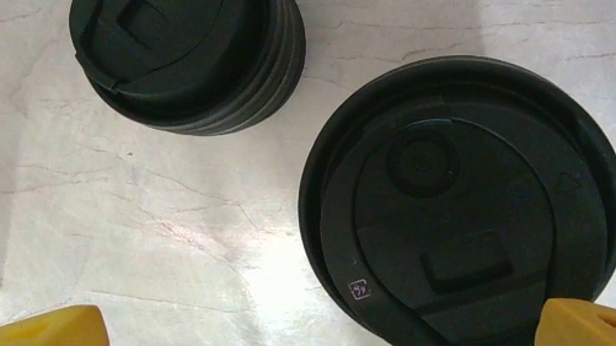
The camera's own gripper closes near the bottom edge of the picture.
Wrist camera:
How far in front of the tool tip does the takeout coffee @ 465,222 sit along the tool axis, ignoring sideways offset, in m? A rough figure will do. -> 0.05 meters.
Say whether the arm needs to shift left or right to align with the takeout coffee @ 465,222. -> Right.
